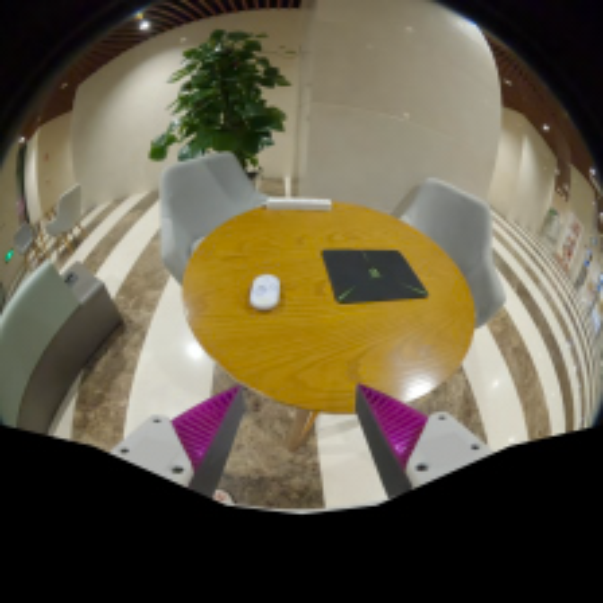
Query: Which one is more distant from the lens: the spot at pixel column 224, row 343 or the white mouse located at column 265, row 289?
Result: the white mouse located at column 265, row 289
Query: Measure the straight-line distance from the round wooden table located at column 324, row 345 to the white mouse located at column 265, row 289.
Result: 16.8 cm
Query: The round wooden table located at column 324, row 345 and the spot at pixel column 456, row 203: which one is nearer to the camera?
Result: the round wooden table located at column 324, row 345
Query: Need the farther of the spot at pixel column 423, row 429 and the spot at pixel column 211, row 243 from the camera.
Result: the spot at pixel column 211, row 243
Query: distance the spot at pixel column 423, row 429 and the spot at pixel column 211, row 243
Result: 68.4 cm
Query: Is the spot at pixel column 160, row 187 less than 50 cm out from the lens? Yes or no?
Result: no
Query: Which has more distance from the camera: the spot at pixel column 138, row 162 or the spot at pixel column 157, row 426?
Result: the spot at pixel column 138, row 162
